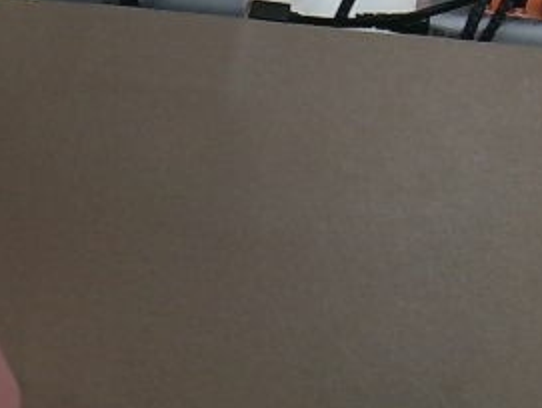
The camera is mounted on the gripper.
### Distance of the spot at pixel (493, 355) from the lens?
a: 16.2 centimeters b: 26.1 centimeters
b

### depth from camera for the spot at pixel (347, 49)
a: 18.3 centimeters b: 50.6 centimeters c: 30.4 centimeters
c

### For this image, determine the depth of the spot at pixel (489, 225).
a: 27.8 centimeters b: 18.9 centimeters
a

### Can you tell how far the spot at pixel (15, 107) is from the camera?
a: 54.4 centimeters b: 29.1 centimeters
b

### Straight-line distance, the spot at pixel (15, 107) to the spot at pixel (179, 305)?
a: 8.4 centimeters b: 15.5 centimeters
a

